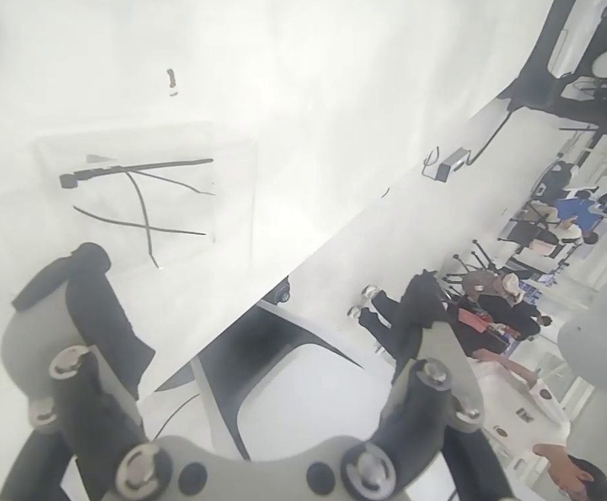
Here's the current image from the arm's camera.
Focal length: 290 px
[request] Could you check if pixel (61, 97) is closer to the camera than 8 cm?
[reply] no
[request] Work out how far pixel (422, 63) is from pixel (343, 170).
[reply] approx. 11.9 cm
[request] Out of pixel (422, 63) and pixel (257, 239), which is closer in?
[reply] pixel (257, 239)
